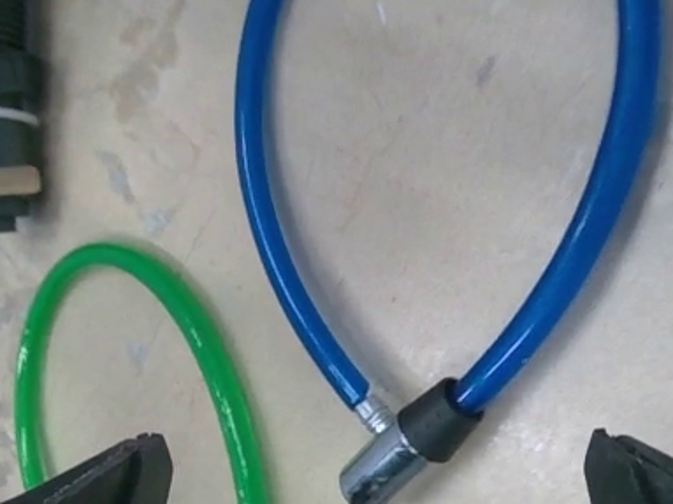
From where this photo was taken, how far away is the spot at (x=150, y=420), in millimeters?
approx. 394 mm
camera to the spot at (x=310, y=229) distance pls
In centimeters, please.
approx. 32.2 cm
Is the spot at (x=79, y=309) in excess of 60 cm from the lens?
no
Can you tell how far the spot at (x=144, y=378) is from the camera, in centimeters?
approx. 39.6 cm
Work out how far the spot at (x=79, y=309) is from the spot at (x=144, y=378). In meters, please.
approx. 0.066 m
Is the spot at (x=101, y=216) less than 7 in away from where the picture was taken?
no
